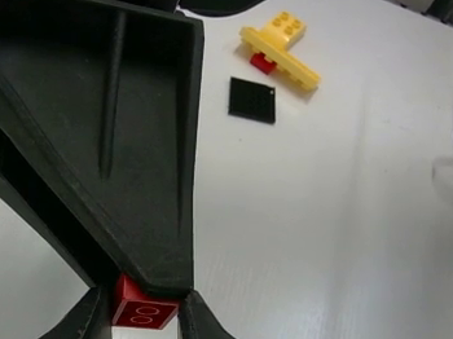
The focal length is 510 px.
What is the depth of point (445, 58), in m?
0.608
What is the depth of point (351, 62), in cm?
56.9
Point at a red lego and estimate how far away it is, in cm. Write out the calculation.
Position in the image: (139, 311)
Edges: (115, 299), (177, 307)
Apparent size = sqrt((177 - 115)^2 + (307 - 299)^2) = 63 px
Physical size: about 1.6 cm
Distance from the camera = focal length * physical size / apparent size = 510 * 1.6 / 63 = 13.0 cm
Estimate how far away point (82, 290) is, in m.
0.378
